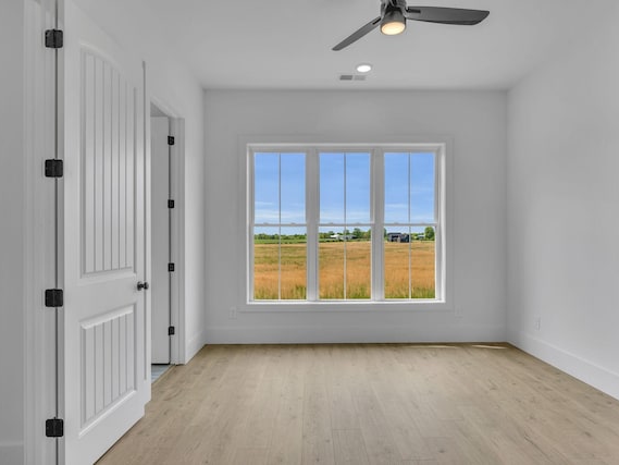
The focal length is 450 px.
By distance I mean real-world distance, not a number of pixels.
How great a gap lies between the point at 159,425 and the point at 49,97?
2040 millimetres

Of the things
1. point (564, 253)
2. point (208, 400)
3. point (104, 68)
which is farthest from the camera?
point (564, 253)

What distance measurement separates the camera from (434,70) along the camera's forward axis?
4480mm

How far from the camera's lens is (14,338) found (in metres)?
2.30

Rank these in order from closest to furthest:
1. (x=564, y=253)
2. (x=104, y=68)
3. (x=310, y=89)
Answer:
(x=104, y=68)
(x=564, y=253)
(x=310, y=89)

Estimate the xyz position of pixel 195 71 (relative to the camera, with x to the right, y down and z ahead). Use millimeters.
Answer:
(-1141, -1610, 4520)

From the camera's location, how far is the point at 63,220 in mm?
2166

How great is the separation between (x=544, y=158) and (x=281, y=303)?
10.2 feet

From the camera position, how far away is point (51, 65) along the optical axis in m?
2.16

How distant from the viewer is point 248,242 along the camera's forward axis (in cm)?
515

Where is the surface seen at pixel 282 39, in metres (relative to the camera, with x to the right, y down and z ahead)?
(-0.23, -1.62, 3.80)

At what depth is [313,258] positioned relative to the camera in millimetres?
5172

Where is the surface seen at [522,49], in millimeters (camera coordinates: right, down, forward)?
(1902, -1630, 3990)

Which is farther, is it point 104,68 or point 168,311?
point 168,311

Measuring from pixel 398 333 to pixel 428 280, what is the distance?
2.33ft

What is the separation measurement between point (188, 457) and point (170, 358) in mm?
1891

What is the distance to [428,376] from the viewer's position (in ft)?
12.7

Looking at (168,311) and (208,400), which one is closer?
(208,400)

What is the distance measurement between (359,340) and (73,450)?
130 inches

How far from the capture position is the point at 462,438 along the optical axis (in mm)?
2683

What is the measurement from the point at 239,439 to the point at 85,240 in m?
1.45

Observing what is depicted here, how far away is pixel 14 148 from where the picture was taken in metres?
2.29

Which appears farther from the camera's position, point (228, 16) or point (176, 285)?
point (176, 285)
